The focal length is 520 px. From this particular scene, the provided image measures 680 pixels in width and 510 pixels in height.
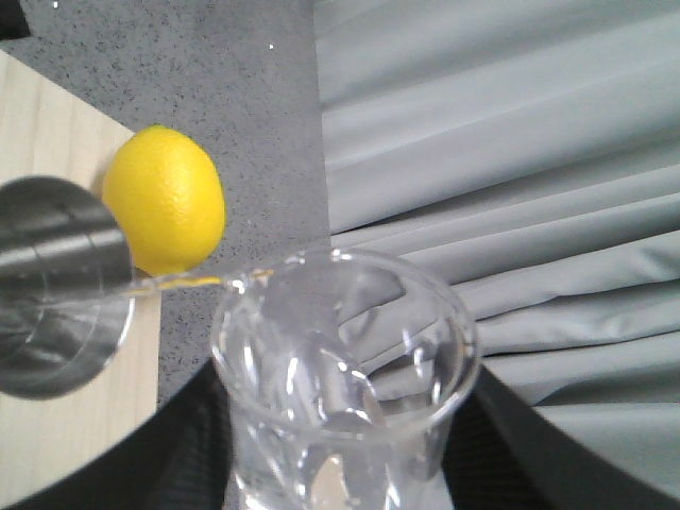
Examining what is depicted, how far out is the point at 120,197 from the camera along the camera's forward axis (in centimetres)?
27.7

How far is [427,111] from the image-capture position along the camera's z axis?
0.708m

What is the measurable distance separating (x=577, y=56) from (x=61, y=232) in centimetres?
68.7

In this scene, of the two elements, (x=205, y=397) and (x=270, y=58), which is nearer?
(x=205, y=397)

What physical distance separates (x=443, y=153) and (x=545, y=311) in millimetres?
229

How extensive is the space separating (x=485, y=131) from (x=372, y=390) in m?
0.553

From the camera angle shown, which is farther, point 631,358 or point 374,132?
point 374,132

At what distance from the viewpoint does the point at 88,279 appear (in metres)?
0.126

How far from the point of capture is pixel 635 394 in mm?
506

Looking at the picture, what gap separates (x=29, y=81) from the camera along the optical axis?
27.6 cm

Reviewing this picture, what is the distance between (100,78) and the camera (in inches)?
13.88

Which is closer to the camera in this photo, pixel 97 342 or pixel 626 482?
pixel 626 482

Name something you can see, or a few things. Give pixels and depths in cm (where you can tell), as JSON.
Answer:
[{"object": "clear glass beaker", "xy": [345, 362]}, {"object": "yellow lemon", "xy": [165, 203], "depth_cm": 27.5}]

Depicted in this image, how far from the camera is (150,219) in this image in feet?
0.900

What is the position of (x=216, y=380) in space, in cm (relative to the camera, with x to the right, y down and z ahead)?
(-2.4, 2.6, 9.8)

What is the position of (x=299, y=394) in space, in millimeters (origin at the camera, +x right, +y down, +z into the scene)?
(-11, 37, 127)

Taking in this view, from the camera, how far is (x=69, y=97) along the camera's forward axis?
0.981 ft

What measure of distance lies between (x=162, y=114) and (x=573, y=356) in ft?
1.434
